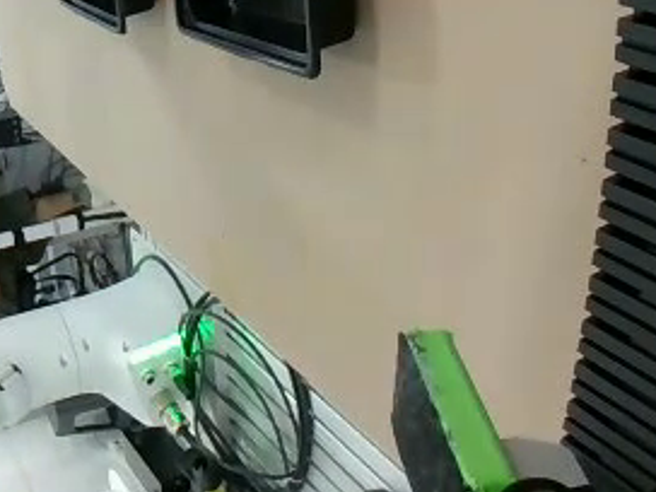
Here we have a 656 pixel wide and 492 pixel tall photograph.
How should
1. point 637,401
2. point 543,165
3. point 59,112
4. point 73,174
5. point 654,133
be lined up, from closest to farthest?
point 654,133 < point 637,401 < point 543,165 < point 59,112 < point 73,174

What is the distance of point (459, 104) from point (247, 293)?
0.813 ft

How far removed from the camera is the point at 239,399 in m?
0.959

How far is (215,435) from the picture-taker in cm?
101.0

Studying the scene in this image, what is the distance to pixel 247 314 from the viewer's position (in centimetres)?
55.0

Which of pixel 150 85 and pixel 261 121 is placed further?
pixel 150 85

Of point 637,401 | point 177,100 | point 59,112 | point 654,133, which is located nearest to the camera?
point 654,133

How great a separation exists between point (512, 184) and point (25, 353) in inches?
29.03

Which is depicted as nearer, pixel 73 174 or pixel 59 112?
pixel 59 112

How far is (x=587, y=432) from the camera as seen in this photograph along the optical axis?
0.931 ft

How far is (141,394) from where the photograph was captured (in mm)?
1006

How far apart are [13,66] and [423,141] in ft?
2.290

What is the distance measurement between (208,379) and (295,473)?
0.175m

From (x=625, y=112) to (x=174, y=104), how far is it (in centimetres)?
37.8

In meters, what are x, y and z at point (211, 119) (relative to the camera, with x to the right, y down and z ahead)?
(-0.070, -0.076, 0.520)

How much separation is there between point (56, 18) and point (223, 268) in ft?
1.074

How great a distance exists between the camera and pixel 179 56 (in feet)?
1.764

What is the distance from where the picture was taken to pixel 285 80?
0.434 m

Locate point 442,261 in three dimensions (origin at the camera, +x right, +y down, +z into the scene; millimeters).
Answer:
(48, 7, 365)

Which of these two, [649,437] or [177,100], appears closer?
[649,437]

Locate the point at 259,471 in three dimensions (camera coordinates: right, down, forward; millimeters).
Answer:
(-72, 256, 965)

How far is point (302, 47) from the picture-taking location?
1.216 feet

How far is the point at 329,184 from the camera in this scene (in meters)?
0.426
